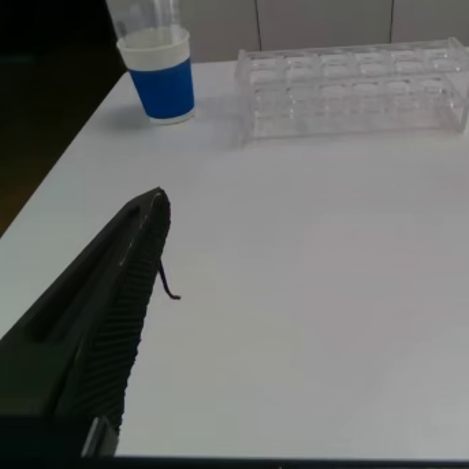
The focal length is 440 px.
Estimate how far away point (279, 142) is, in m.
0.471
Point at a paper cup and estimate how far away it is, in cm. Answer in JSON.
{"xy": [159, 64], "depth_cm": 47.1}
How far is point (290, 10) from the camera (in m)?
1.292
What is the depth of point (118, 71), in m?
2.616
